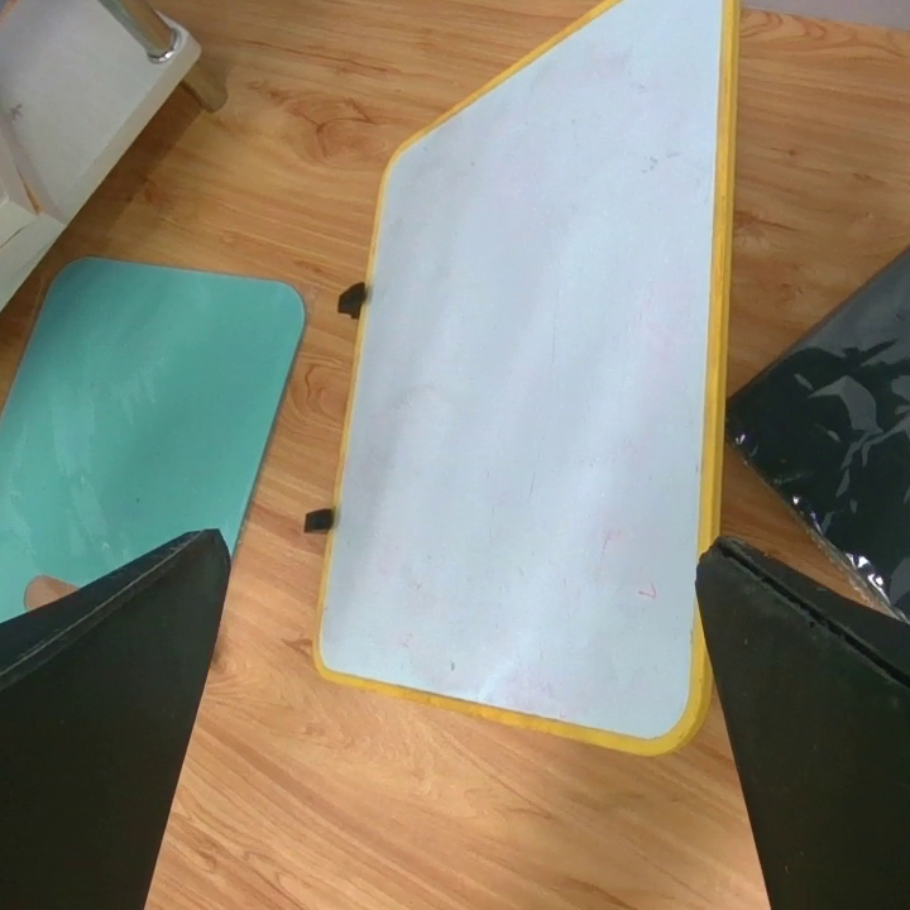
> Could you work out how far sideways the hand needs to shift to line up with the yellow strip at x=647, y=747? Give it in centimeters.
6.6 cm right
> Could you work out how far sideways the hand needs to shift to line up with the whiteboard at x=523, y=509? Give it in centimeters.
2.9 cm right
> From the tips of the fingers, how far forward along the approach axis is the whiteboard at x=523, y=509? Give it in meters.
0.132 m
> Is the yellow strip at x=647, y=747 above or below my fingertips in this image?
below
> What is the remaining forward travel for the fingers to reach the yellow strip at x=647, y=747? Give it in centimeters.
1.9 cm
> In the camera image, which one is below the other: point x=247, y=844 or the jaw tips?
point x=247, y=844
